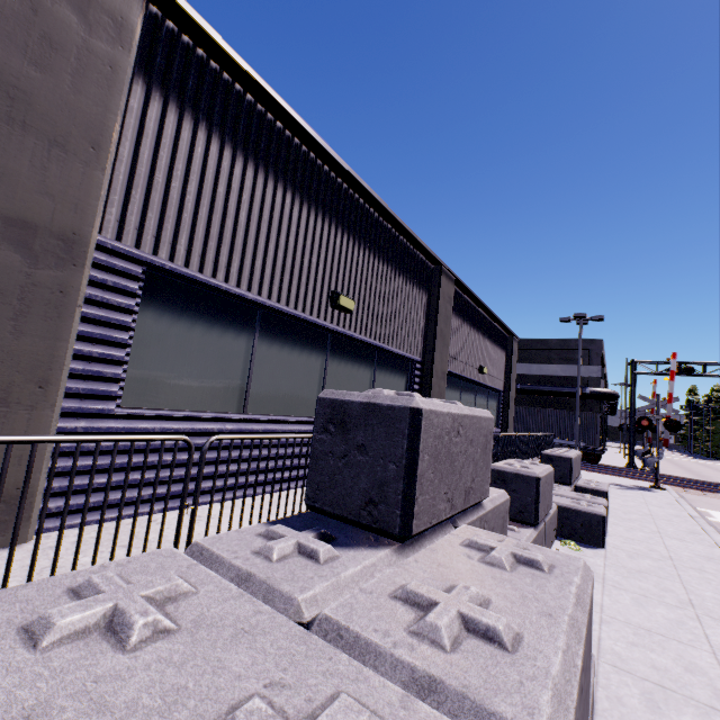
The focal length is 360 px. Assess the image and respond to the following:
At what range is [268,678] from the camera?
3.81 feet

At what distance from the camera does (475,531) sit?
290 centimetres

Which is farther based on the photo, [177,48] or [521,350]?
[521,350]

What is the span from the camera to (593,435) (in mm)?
27516

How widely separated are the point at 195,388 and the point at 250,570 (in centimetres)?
276

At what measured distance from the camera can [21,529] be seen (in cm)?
270

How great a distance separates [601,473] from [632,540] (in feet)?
54.2

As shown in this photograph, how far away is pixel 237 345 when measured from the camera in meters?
4.60

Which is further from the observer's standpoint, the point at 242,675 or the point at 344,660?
the point at 344,660

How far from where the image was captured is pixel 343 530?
8.48 feet

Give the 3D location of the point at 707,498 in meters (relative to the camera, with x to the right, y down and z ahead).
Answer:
(19.07, 7.63, 19.78)

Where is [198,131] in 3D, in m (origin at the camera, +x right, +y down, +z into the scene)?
(-1.78, -2.53, 3.98)

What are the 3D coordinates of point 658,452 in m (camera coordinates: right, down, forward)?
(16.27, 5.06, 19.61)

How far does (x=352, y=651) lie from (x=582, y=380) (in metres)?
37.1

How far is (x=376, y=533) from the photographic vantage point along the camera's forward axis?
2568 millimetres

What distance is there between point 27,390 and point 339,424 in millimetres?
2356

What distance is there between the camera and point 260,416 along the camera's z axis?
481 centimetres

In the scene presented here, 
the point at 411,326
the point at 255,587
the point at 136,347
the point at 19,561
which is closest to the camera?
the point at 255,587

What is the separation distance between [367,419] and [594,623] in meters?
5.34

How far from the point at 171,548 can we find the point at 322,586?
2.92 ft

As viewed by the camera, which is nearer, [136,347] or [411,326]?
[136,347]

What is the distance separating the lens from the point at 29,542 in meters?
2.78

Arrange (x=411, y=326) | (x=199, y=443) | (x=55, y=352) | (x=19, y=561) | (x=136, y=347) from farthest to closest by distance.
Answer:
1. (x=411, y=326)
2. (x=199, y=443)
3. (x=136, y=347)
4. (x=55, y=352)
5. (x=19, y=561)
